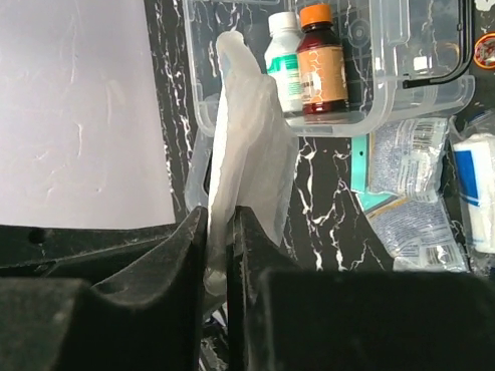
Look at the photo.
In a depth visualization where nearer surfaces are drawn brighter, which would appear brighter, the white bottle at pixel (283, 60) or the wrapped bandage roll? the wrapped bandage roll
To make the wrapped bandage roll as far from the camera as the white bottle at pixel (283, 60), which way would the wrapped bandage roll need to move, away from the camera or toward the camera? away from the camera
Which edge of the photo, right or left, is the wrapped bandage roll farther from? left
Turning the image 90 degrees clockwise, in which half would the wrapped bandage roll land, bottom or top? bottom
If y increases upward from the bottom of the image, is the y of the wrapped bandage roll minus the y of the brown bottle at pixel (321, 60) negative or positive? negative
